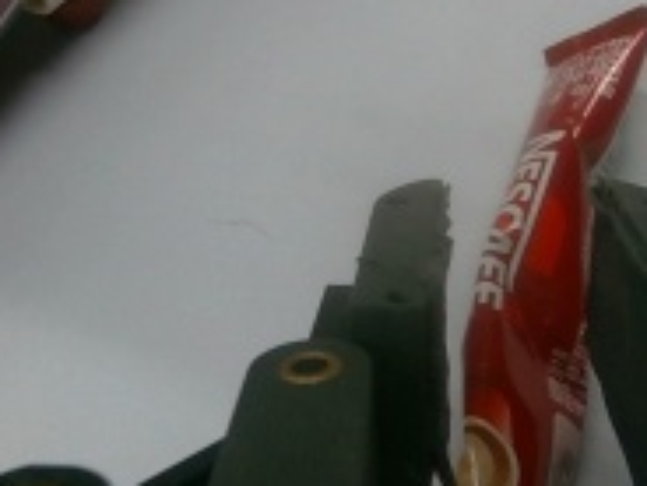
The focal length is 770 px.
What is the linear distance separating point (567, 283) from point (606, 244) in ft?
0.11

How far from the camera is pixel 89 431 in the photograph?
0.480ft

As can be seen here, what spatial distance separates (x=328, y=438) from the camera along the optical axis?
0.06 metres

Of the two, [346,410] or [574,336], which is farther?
[574,336]

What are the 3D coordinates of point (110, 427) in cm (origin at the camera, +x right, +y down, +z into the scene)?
(-3.7, 3.2, 14.5)

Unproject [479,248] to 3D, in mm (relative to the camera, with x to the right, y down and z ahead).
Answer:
(30, 1, 145)

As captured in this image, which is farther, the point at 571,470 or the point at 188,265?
the point at 188,265

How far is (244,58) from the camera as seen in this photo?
19.3cm

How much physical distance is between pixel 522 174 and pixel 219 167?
7.2 centimetres

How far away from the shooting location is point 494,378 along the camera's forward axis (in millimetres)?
111

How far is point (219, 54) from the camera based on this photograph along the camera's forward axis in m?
0.20

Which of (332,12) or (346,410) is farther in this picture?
(332,12)

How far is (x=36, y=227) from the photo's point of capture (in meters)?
0.18

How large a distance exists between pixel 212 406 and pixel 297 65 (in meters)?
0.09

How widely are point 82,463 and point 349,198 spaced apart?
6.8 cm

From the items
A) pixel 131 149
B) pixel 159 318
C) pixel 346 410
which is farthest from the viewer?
pixel 131 149

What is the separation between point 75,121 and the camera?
0.639ft

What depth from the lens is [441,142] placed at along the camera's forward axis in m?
0.16

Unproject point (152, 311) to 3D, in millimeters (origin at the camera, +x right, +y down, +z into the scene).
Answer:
(-32, 13, 157)

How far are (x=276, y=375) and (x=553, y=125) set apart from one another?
0.09 meters

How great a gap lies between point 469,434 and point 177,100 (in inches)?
4.59

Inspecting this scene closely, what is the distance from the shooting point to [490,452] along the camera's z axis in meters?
0.10

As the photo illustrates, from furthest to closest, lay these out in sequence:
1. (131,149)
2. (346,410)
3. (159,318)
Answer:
(131,149) → (159,318) → (346,410)
